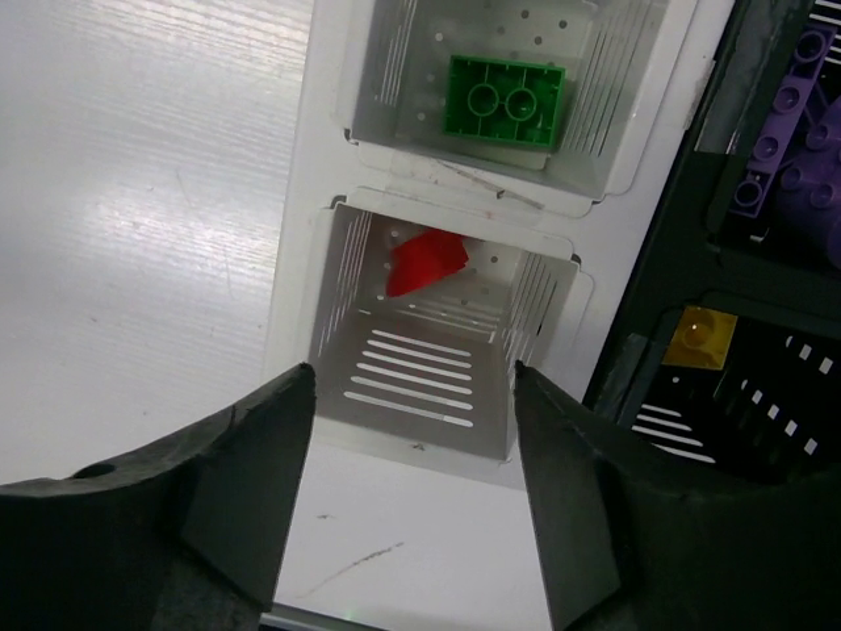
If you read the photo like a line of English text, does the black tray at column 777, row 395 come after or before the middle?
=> After.
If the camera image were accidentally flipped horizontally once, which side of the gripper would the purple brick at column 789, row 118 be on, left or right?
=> Left.
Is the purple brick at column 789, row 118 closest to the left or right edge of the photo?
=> Right.
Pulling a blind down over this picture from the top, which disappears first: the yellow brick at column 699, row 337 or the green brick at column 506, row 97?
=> The green brick.
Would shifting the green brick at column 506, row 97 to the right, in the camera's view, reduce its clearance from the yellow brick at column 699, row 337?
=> Yes.
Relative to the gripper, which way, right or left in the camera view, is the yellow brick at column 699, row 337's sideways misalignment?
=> Right.
